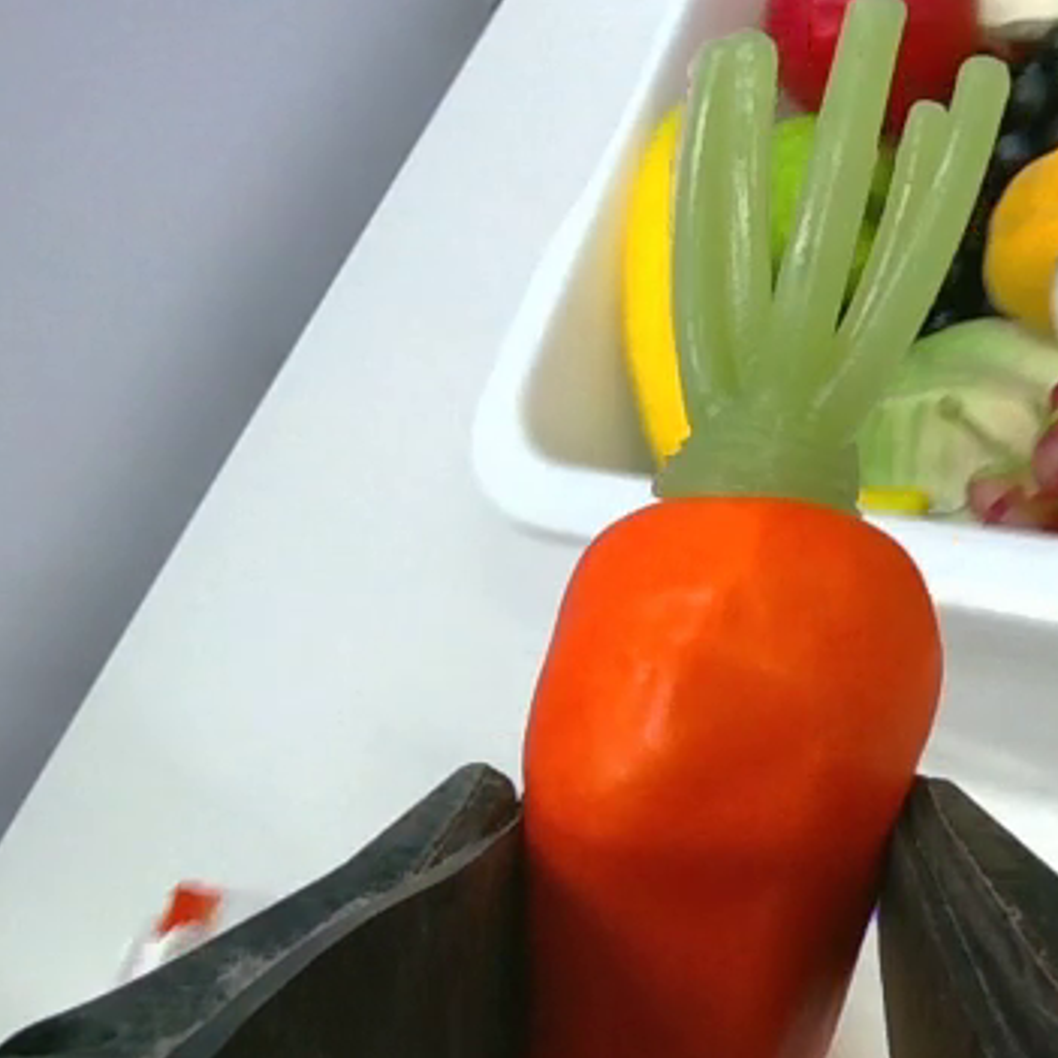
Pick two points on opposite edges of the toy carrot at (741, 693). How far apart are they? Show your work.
Actual size ≈ 3.8 cm
Endpoints: (553, 645), (924, 741)
Size in pixels = √((924 − 553)² + (741 − 645)²) = 383 px
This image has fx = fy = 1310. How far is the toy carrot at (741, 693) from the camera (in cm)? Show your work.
Depth = focal length × actual size ÷ size in pixels = 1310 × 3.8 ÷ 383 = 13.0 cm
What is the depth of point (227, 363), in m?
0.72
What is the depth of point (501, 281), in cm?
65.9
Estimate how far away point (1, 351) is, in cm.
62.6
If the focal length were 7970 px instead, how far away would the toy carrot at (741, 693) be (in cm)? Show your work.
Depth = focal length × actual size ÷ size in pixels = 7970 × 3.8 ÷ 383 = 79.1 cm
